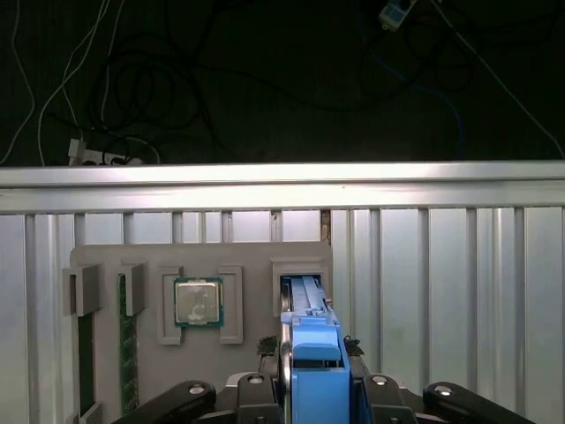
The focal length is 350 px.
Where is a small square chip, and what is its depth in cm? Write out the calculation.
Pixel: (199, 306)
Endpoints: (175, 302), (222, 302)
Size in pixels = 222 - 175 = 47 px
Real size ≈ 3.5 cm
Depth = focal length · real size / size in pixels = 350 · 3.5 / 47 = 26.1 cm
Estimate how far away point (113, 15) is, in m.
1.094
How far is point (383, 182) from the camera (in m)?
0.282
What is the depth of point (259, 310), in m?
0.271
